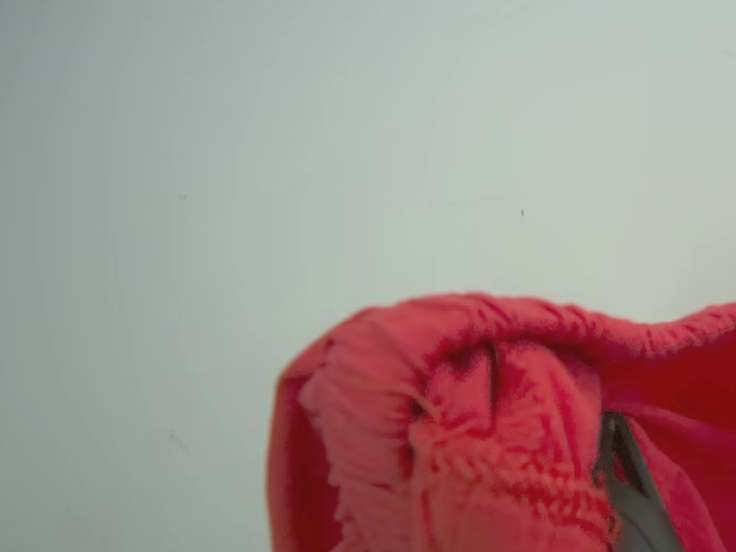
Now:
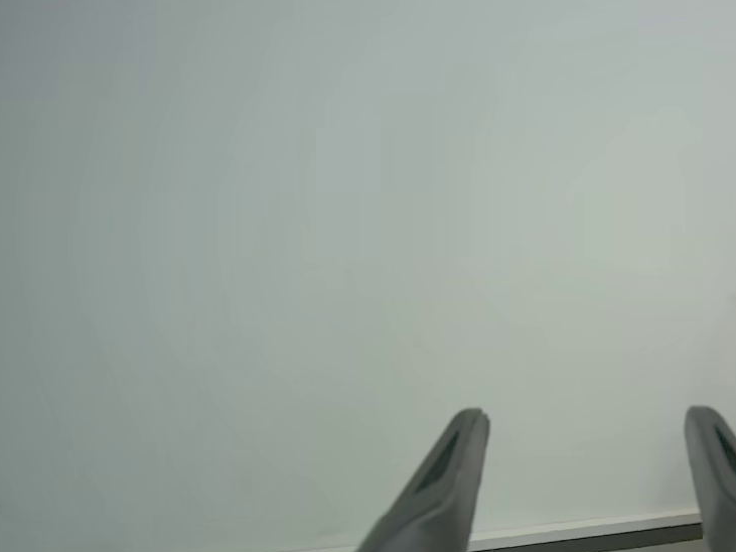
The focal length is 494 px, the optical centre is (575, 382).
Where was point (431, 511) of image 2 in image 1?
on the gripper
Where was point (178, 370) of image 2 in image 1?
out of view
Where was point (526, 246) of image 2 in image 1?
[276, 326]
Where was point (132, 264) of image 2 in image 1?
out of view
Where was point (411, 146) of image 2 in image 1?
[102, 246]
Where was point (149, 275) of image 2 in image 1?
out of view
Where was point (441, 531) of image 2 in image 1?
on the gripper
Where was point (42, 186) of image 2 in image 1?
out of view
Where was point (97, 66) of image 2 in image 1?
out of view
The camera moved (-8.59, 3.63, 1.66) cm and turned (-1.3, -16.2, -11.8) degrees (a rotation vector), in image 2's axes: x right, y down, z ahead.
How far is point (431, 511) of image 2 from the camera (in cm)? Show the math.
In image 1: it moves with the camera, so can't triangulate
Depth by eye ≈ 8.2 cm
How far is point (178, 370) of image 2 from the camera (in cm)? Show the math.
In image 1: out of view, so can't triangulate
Depth by eye ≈ 50.8 cm
